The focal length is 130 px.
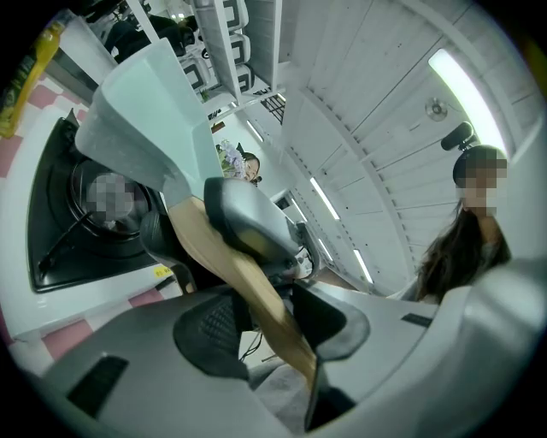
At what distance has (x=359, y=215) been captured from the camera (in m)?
2.620

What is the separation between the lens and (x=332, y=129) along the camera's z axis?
171.2 cm

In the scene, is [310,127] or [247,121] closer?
[310,127]

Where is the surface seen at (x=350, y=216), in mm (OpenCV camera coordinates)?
(1922, -90, 2935)

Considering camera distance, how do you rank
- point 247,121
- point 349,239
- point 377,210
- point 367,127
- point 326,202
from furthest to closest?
point 247,121, point 349,239, point 326,202, point 377,210, point 367,127

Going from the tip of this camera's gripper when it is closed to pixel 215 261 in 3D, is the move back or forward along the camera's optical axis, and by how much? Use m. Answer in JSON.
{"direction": "back", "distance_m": 0.025}

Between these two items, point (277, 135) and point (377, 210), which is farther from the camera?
point (277, 135)

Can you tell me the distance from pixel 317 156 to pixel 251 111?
3234 mm

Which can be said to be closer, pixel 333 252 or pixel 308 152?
pixel 308 152

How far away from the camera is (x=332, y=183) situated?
2.905m

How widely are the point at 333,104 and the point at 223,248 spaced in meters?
2.547

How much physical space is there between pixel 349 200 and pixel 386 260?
1684mm

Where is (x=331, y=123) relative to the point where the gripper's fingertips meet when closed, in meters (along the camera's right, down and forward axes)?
(0.892, -1.547, 1.537)

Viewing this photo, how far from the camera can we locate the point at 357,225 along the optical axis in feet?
9.360

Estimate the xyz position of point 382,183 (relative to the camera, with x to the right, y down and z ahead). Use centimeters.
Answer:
(170.9, -56.7, 164.0)

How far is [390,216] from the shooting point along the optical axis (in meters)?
1.638

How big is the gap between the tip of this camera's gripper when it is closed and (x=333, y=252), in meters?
5.221

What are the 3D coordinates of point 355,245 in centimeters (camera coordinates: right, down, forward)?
(239.6, 77.2, 339.6)

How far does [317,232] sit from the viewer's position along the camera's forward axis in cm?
486.8

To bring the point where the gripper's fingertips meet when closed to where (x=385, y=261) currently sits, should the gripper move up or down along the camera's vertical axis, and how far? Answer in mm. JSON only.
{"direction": "down", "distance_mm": 925}

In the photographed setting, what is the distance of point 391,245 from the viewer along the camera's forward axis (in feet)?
6.762

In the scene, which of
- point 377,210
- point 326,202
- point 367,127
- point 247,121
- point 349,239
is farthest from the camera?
point 247,121

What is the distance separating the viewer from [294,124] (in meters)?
2.697

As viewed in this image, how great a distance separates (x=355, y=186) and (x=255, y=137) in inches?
149.97

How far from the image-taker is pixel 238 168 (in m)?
0.455

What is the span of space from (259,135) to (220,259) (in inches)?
203.77

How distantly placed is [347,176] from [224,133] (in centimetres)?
434.4
